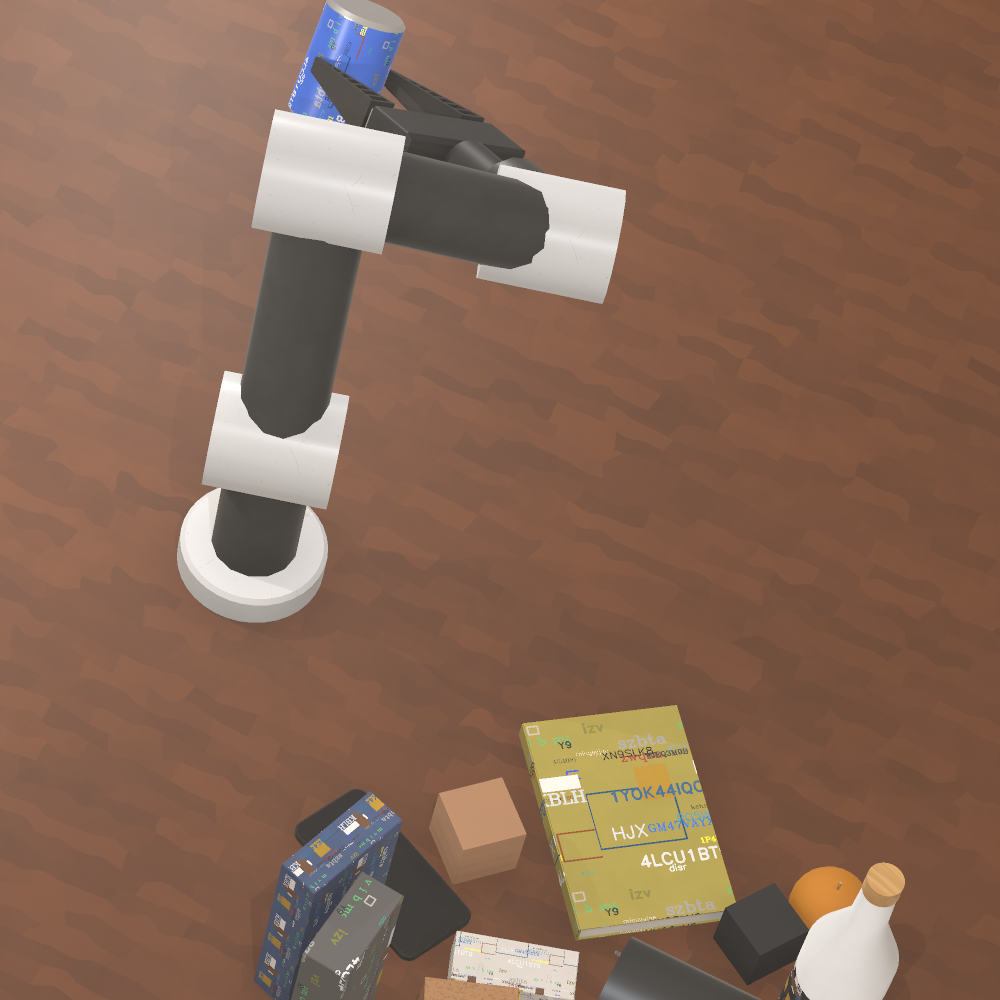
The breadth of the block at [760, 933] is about 0.07 metres.
